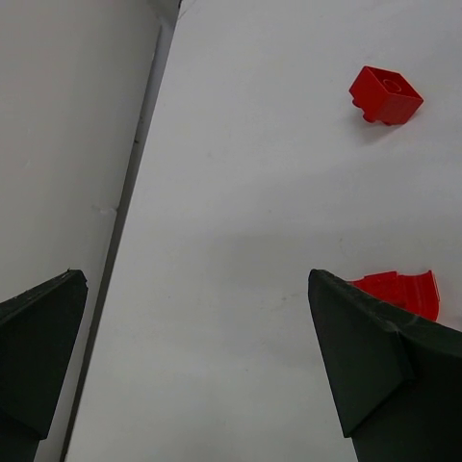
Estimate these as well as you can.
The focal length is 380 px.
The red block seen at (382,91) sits 0.171 metres from the gripper's fingertips.
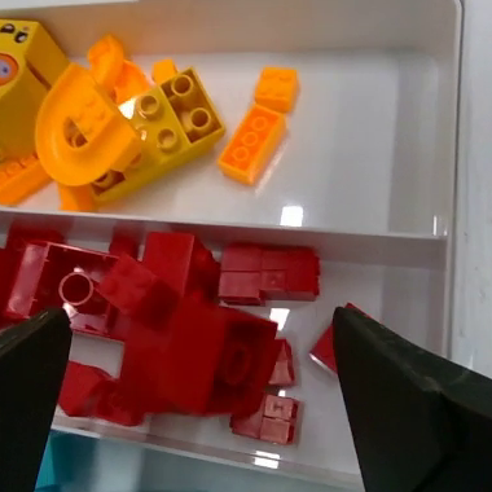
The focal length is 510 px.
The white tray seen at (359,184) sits 0.100 metres from the gripper's fingertips.
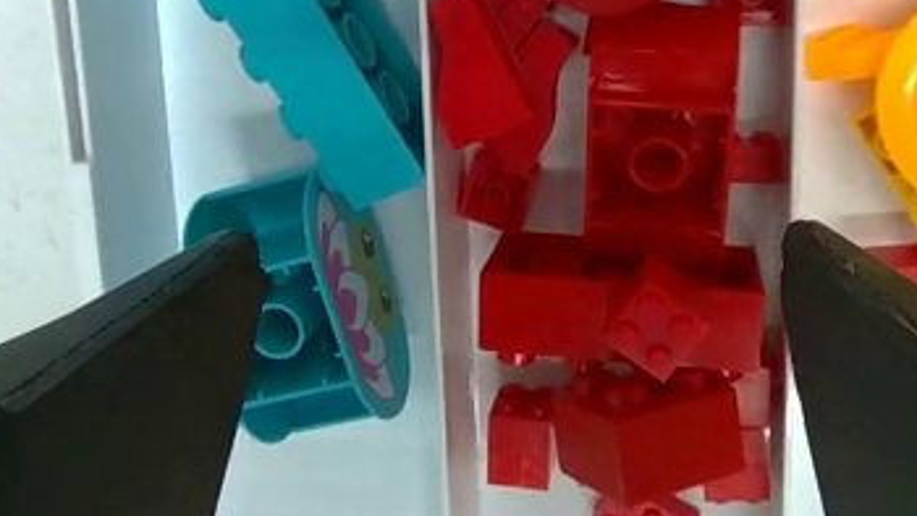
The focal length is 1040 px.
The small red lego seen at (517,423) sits 0.120 metres from the gripper's fingertips.
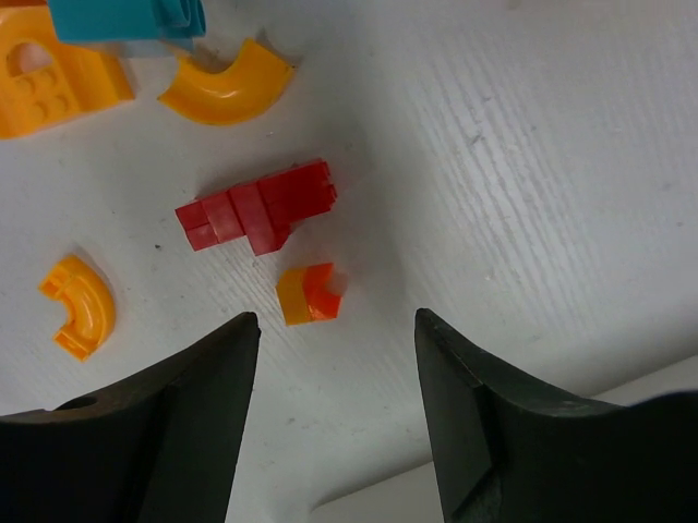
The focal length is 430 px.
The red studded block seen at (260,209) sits 0.045 metres from the gripper's fingertips.
